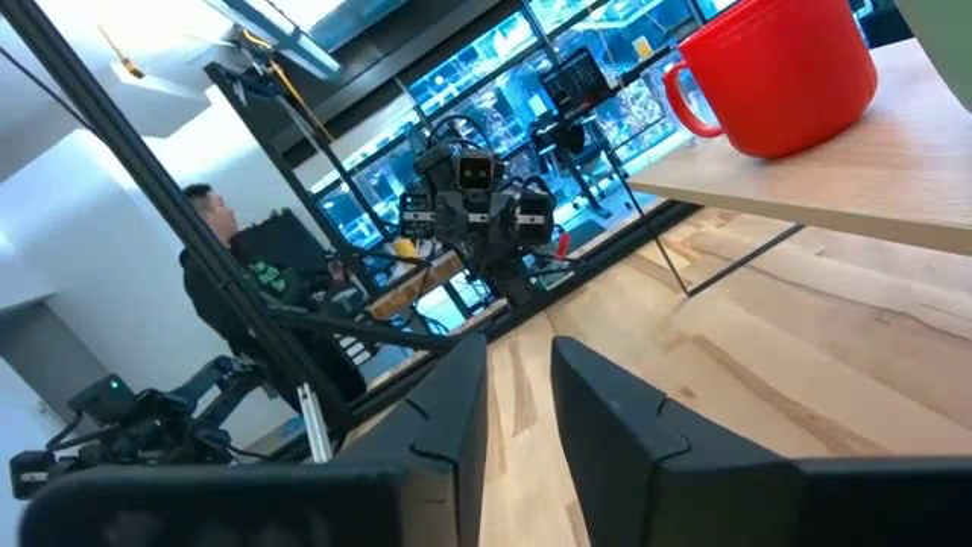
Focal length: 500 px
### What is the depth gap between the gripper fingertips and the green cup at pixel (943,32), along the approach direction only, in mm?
Something like 109 mm.

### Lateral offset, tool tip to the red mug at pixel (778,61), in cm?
About 14.9 cm to the right, I think.

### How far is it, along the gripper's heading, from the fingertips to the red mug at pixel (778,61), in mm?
About 194 mm, forward only.

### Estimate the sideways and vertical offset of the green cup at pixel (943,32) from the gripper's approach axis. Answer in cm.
Move 16.1 cm to the right and 7.5 cm up.

